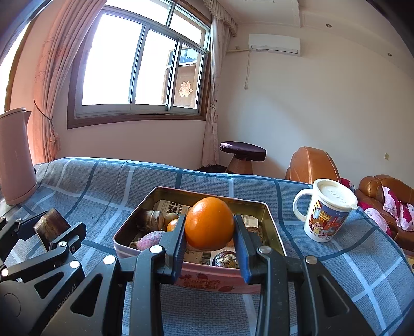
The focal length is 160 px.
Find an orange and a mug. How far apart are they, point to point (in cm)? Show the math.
Orange: at (209, 223), depth: about 9.4 cm
Mug: at (326, 214), depth: about 20.8 cm
Offset in the image plane: about 19.9 cm
Depth offset = 20.8 - 9.4 = 11.4 cm
Distance = sqrt(offset in the image plane^2 + depth offset^2) = sqrt(19.9^2 + 11.4^2) = 22.9 cm
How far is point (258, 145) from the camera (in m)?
2.319
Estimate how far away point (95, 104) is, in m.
0.903
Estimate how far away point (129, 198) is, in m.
0.288
